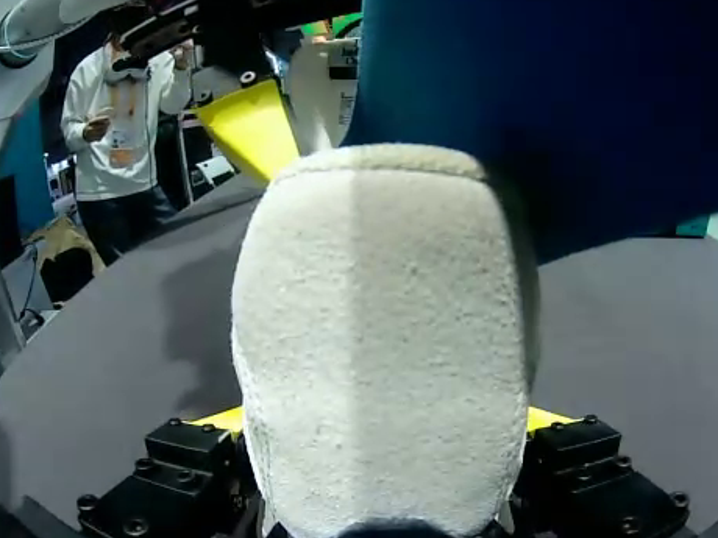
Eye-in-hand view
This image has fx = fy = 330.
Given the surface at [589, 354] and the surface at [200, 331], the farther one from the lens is the surface at [200, 331].
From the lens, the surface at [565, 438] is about 6.2cm away.
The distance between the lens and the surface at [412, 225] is 5.2cm.
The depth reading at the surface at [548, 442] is 6.3cm.
